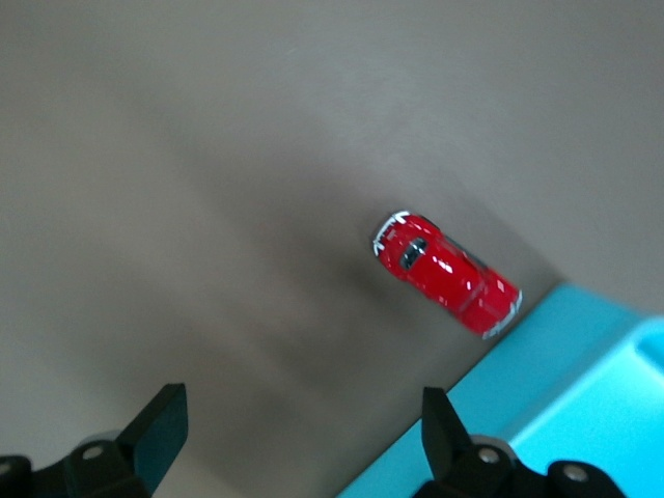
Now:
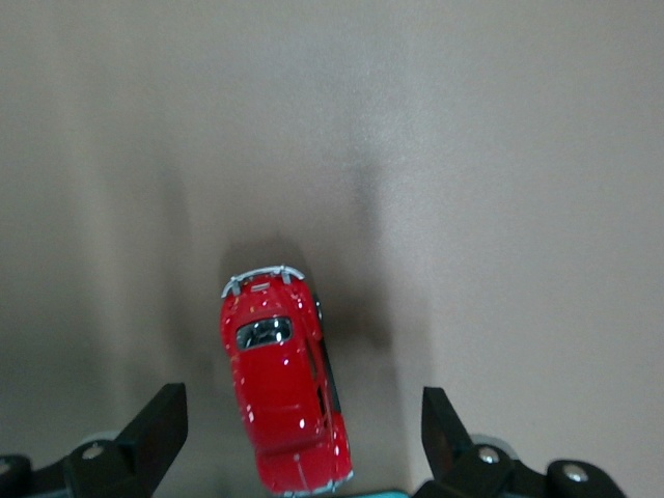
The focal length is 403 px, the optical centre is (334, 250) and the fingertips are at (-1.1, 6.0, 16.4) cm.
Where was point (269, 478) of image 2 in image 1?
[475, 327]
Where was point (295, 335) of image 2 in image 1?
[429, 243]
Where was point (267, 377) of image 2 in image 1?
[433, 274]
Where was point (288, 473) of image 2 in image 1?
[483, 316]
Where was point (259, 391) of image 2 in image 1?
[436, 284]
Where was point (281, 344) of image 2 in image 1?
[425, 253]
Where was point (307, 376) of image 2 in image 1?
[453, 258]
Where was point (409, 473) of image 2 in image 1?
[558, 269]
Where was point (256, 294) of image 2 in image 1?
[392, 240]
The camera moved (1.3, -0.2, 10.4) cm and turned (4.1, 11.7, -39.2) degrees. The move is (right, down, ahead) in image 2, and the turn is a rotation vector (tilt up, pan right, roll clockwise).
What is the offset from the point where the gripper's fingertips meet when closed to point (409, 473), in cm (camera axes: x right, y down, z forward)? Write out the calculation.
Match in image 1: (558, 269)
Lens distortion: small
Without the rotation = (558, 269) rotated by (-4.1, -11.7, 39.2) degrees = (402, 397)
Disparity in y = 397 - 473 = -76 px
Pixels from centre = 397 - 250 = 147 px
Depth = (focal length * move down - pixels from centre * move ahead) / disparity = (403 * (-0.2) - 147 * 10.4) / (-76) = (-80.6 - 1528.8) / (-76) = -1609.4 / (-76) = 21.2 cm
Right of the camera ~ 4.0 cm
Down from the camera ~ 11.9 cm
Offset = (right, down, depth) - fingertips = (4.0, 11.9, 21.2) - (-1.1, 6.0, 16.4) = (5.1, 5.9, 4.8) cm
Between the fingers? no
